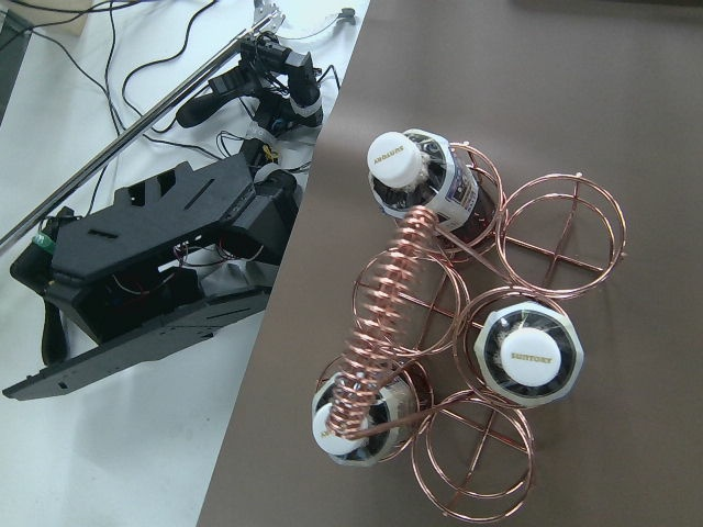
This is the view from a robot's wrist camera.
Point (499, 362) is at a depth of 291 mm.
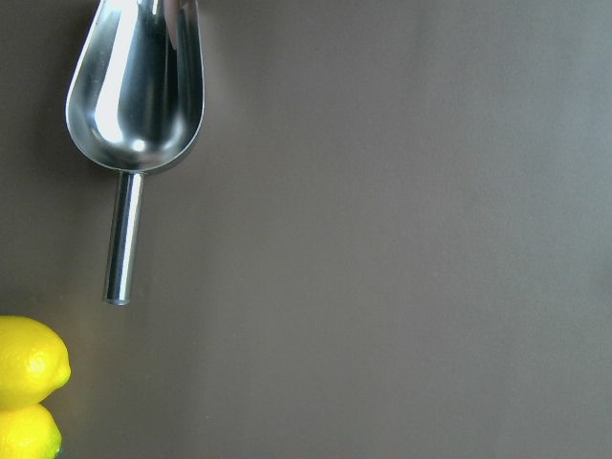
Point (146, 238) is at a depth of 369 mm.
